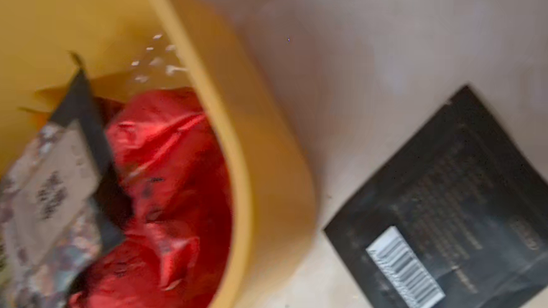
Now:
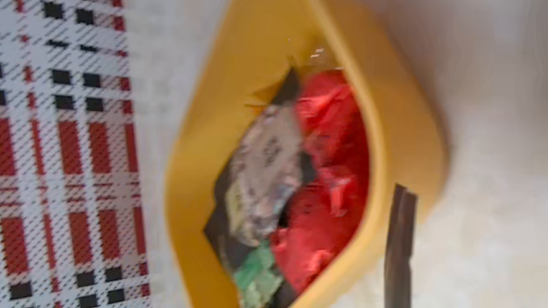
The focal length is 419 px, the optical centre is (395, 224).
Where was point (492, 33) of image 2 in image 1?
[377, 75]
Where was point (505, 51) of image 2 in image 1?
[390, 98]
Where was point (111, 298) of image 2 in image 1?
out of view
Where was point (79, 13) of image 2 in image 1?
out of view
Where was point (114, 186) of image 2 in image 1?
out of view
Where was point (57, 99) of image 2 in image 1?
out of view
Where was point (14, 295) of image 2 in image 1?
out of view
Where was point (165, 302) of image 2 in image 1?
out of view
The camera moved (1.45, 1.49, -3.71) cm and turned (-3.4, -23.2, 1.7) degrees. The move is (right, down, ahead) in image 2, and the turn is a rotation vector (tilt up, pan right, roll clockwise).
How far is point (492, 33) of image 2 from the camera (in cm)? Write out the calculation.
Match in image 1: (377, 75)
Lens distortion: small, but non-square pixels can throw off triangulation
Depth by eye ~ 20.7 cm
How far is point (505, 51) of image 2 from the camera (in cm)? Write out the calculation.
Match in image 1: (390, 98)
Lens distortion: small, but non-square pixels can throw off triangulation
Depth by eye ~ 20.3 cm
